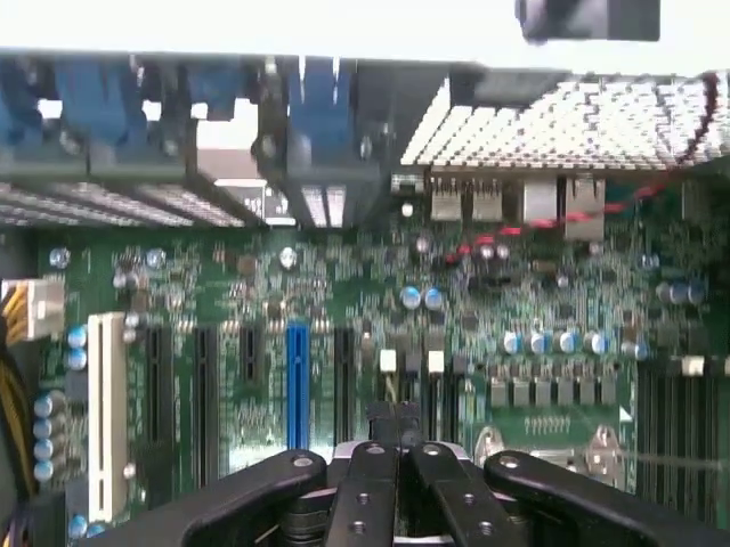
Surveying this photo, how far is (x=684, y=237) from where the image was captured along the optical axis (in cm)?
21.4

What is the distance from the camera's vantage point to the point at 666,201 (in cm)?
20.4

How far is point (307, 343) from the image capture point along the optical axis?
0.654 ft

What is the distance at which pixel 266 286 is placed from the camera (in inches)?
7.98

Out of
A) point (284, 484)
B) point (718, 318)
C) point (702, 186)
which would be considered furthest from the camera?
point (718, 318)

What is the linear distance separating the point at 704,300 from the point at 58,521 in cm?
31.1

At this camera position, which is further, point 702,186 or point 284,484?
point 702,186

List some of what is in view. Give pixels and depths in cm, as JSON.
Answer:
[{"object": "motherboard", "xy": [342, 295], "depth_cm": 20.5}]

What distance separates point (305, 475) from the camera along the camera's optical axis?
0.311ft

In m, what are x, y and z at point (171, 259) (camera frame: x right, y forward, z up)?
(-0.086, 0.200, 0.009)

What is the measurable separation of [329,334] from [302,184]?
110 millimetres

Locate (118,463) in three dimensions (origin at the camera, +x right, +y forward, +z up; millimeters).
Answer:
(-105, 190, -79)

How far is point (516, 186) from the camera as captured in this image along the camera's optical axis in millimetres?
184

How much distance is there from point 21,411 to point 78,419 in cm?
2.1

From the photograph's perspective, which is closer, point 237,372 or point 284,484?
point 284,484

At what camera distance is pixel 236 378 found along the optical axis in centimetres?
20.2

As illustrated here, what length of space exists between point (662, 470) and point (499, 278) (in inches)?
4.86

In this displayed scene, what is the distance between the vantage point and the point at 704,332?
0.210 meters
